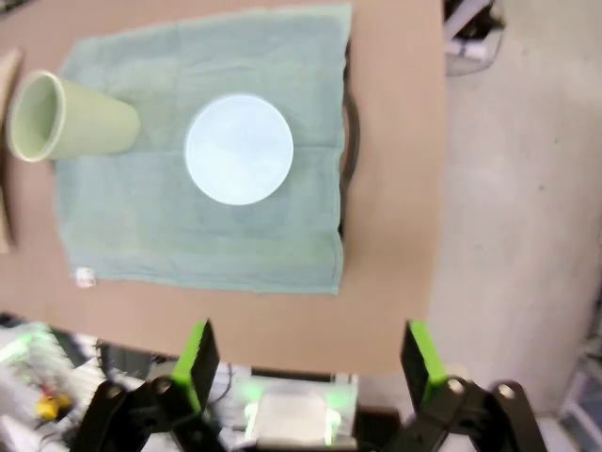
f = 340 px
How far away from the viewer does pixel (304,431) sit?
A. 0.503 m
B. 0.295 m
A
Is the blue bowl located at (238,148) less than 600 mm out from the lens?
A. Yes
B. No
A
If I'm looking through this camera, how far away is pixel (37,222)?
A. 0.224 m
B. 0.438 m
B
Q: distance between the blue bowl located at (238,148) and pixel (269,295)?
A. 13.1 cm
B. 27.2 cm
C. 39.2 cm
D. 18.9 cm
D
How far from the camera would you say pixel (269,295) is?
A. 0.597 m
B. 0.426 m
B
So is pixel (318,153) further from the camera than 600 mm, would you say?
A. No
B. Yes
A
